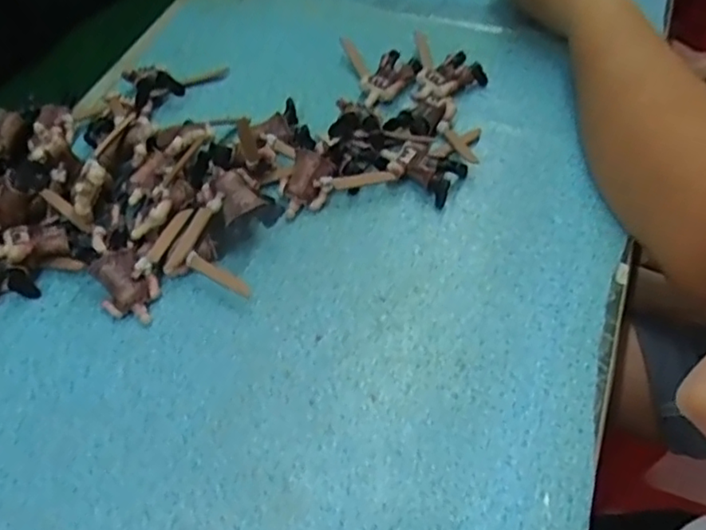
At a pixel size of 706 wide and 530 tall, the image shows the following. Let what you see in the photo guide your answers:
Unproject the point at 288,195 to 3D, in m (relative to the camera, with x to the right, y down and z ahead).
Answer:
(-0.044, -0.047, 0.425)

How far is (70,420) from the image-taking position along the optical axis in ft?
1.14

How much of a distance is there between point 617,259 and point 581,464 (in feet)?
0.46

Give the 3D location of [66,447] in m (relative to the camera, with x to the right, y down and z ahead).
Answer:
(-0.155, 0.099, 0.338)

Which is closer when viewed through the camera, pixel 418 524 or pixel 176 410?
pixel 418 524

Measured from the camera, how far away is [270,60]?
52.8 cm

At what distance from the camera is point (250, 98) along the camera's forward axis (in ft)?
1.65

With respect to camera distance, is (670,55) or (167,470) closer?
(167,470)

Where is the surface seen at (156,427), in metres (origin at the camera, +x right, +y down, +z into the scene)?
(-0.108, 0.089, 0.343)

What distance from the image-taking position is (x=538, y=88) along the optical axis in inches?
19.37

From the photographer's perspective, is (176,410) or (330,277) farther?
(330,277)

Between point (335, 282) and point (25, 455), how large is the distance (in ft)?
0.65

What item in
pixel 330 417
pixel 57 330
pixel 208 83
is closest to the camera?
pixel 330 417

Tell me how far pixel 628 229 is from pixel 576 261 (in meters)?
0.04

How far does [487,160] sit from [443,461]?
0.727 feet

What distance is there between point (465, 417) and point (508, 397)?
0.03 meters

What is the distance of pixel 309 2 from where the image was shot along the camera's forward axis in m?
0.57

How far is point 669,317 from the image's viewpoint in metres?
0.59

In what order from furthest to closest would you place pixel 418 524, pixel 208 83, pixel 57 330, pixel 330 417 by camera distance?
pixel 208 83 → pixel 57 330 → pixel 330 417 → pixel 418 524

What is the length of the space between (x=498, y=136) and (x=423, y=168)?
7.7cm

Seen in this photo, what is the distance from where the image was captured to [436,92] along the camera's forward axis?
473 millimetres

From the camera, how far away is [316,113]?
1.598ft

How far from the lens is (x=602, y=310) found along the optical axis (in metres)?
0.38
